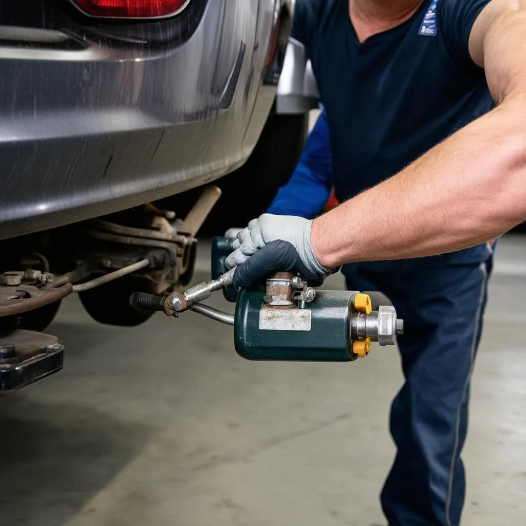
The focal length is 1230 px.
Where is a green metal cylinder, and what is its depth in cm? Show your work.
Position in the image: (295, 329)
Opposite edges: (234, 329), (350, 327)
Apparent size = √((350 − 234)² + (329 − 327)²) = 116 px
Physical size ≈ 15.9 cm
Depth = focal length × physical size / apparent size = 1230 × 15.9 / 116 = 168.6 cm
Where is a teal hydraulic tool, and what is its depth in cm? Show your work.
Position in the image: (289, 318)
Opposite edges: (130, 299), (401, 332)
Apparent size = √((401 − 130)² + (332 − 299)²) = 273 px
Physical size ≈ 37.8 cm
Depth = focal length × physical size / apparent size = 1230 × 37.8 / 273 = 170.3 cm
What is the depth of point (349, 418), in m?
2.638
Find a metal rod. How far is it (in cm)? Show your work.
Position in the image: (111, 276)
Opposite edges: (72, 291), (149, 261)
Apparent size = √((149 − 72)² + (291 − 261)²) = 83 px
Physical size ≈ 13.4 cm
Depth = focal length × physical size / apparent size = 1230 × 13.4 / 83 = 198.6 cm
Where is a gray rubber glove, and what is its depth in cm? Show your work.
Position in the image: (275, 250)
Opposite edges: (226, 258), (312, 248)
Apparent size = √((312 − 226)² + (258 − 248)²) = 87 px
Physical size ≈ 11.8 cm
Depth = focal length × physical size / apparent size = 1230 × 11.8 / 87 = 166.8 cm
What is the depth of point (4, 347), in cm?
164.8
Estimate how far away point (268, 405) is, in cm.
270.9
